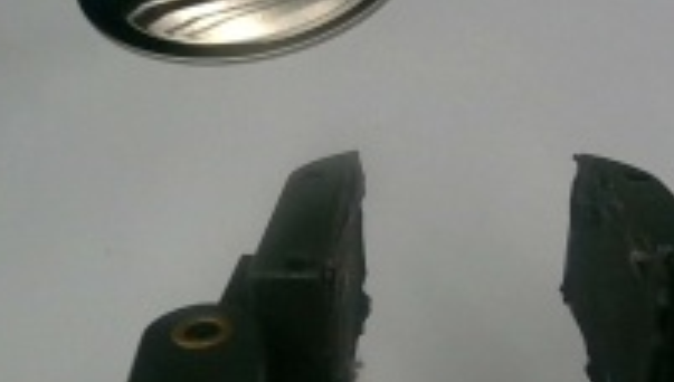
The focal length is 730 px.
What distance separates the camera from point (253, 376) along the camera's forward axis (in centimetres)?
6.7

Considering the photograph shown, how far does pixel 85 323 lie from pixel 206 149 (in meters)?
0.070

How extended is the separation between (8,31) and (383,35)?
6.09 inches

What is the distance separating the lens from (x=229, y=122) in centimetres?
26.1

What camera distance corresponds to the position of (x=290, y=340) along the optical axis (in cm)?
7.7

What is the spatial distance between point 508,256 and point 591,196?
121 mm

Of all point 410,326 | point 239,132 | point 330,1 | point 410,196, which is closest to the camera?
point 410,326

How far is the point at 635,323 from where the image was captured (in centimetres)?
7.9

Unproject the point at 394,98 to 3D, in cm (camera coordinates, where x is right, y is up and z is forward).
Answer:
(2.1, 3.3, 25.8)

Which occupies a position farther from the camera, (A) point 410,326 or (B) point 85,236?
(B) point 85,236

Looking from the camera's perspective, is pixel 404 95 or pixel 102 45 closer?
pixel 404 95

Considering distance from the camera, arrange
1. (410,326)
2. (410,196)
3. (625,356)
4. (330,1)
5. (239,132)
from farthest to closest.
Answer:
(330,1) → (239,132) → (410,196) → (410,326) → (625,356)

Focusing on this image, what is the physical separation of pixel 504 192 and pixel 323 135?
65mm

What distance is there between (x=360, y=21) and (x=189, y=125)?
7.9 centimetres

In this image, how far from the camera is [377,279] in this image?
21.4 centimetres

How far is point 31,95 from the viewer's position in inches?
11.08

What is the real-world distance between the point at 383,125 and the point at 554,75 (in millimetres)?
65

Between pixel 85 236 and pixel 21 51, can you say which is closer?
pixel 85 236

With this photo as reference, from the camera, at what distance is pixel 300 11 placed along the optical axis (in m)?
0.286

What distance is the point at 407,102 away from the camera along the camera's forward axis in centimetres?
25.7

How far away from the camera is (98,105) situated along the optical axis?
27.4 cm

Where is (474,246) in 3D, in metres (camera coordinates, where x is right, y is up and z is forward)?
(0.042, -0.017, 0.217)

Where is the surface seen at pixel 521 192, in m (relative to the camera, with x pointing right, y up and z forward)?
(0.059, 0.000, 0.227)
